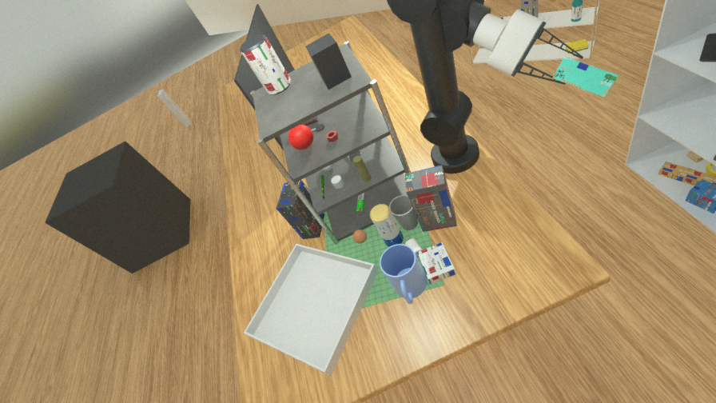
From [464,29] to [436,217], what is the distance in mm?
434

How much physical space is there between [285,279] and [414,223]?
40.3cm

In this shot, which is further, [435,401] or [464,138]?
[435,401]

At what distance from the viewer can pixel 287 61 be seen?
1482 mm

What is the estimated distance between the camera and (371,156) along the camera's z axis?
103.2 cm

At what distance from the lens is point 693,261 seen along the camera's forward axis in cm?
136.9

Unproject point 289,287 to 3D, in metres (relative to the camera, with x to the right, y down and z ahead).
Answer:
(-0.193, 0.243, 1.032)

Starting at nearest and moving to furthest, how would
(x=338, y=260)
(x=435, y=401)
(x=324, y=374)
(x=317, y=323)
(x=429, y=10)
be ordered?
(x=429, y=10) → (x=324, y=374) → (x=317, y=323) → (x=338, y=260) → (x=435, y=401)

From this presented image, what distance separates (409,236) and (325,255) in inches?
9.69

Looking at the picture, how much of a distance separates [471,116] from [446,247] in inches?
61.91

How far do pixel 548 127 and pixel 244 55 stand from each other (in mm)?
1771

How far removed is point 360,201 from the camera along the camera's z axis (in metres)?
1.099

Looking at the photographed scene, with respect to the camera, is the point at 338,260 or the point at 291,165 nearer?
the point at 291,165

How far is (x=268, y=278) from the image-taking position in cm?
108.6

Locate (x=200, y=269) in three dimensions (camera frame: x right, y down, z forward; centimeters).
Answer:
(-99.4, 43.3, 231.2)

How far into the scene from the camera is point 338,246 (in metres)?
1.063

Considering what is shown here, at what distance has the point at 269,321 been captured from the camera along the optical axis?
3.236ft

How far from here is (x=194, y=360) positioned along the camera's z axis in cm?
190.7

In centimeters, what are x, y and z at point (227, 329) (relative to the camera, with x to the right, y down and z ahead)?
(-69.8, 68.5, 195.1)

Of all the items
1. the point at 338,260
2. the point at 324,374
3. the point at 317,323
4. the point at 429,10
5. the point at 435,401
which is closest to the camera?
the point at 429,10

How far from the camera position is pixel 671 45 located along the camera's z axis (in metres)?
1.279

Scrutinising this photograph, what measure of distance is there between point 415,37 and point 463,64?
204.9 cm

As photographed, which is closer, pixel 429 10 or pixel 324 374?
pixel 429 10
